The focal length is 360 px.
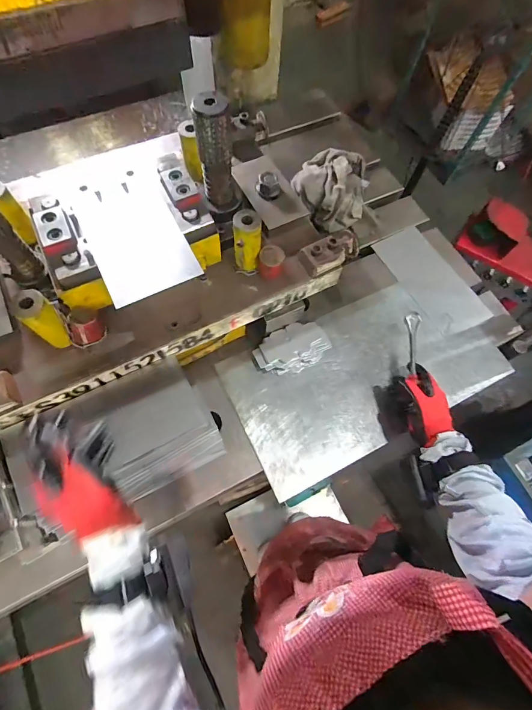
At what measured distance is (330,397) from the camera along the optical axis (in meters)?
0.654

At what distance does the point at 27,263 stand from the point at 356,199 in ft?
2.070

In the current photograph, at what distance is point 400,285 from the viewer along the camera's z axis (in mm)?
752

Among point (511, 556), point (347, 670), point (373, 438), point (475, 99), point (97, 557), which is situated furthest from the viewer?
point (475, 99)

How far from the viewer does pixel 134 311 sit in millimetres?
536

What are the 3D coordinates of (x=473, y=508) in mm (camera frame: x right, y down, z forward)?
(263, 195, 462)

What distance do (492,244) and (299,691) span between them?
122.5cm

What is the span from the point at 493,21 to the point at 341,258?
1028 millimetres

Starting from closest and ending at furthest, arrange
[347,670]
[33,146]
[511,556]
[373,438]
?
[347,670], [511,556], [373,438], [33,146]

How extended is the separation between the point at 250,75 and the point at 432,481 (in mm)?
975

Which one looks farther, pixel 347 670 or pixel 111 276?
pixel 111 276

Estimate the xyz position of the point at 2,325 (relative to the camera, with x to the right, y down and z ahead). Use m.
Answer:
(-0.375, -0.042, 0.517)

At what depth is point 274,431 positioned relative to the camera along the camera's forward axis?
0.627 meters

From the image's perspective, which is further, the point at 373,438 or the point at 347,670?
the point at 373,438

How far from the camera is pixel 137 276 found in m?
0.480

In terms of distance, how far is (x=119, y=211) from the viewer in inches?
20.41

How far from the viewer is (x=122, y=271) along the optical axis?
48.1 cm

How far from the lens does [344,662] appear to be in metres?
0.245

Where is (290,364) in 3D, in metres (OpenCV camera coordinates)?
(0.044, 0.016, 0.652)

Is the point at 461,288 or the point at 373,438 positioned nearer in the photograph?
the point at 373,438

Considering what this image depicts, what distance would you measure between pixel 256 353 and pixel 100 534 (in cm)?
36.8

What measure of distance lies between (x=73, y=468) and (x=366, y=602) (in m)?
0.291

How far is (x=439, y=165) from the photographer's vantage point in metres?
2.219
